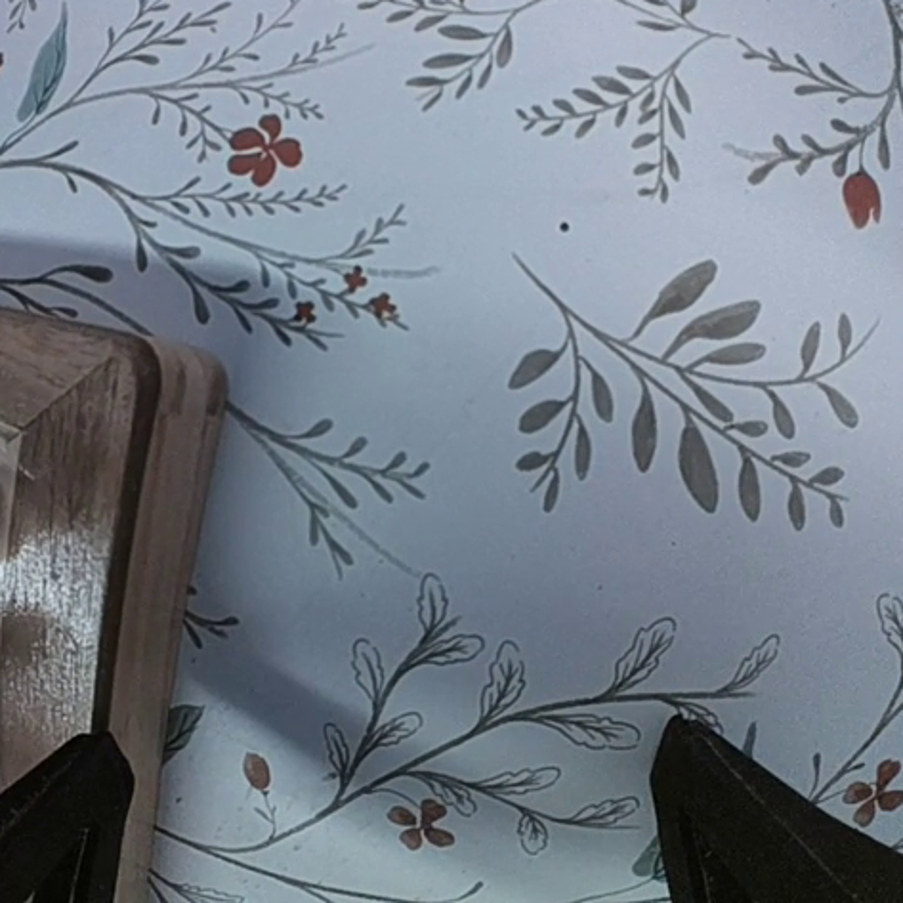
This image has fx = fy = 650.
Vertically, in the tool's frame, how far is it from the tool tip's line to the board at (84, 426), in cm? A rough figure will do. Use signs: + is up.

5

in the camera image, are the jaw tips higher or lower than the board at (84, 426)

lower

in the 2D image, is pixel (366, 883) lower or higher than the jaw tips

lower

